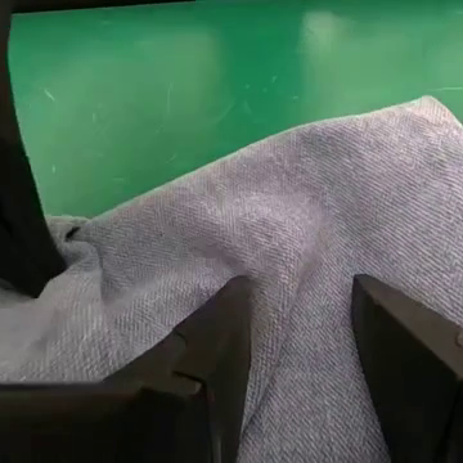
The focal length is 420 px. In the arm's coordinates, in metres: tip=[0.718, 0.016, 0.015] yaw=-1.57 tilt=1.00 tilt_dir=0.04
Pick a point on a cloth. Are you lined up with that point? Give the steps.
Cloth: pixel (386, 220)
Where the gripper would land if it went straight down: (296, 306)
Error right in the picture ≈ 0.027 m
Error up in the picture ≈ 0.025 m
Picture right, in the arm's axes = (cos(yaw), sin(yaw)) = (cos(-1.57), sin(-1.57)) = (0.001, -1.000)
Picture up, in the arm's axes = (-sin(yaw), cos(yaw)) = (1.000, 0.001)
Move = error right * picture right + error up * picture up = 0.027 * (0.001, -1.000) + 0.025 * (1.000, 0.001) = (0.025, -0.027) m
Target = tip + move = (0.718, 0.016) + (0.025, -0.027) = (0.743, -0.011) m
Distance to move = sqrt(0.025^2 + (-0.027)^2) = 0.037 m
Lined up (within 0.02 m)? 0.037 >= 0.02, so no
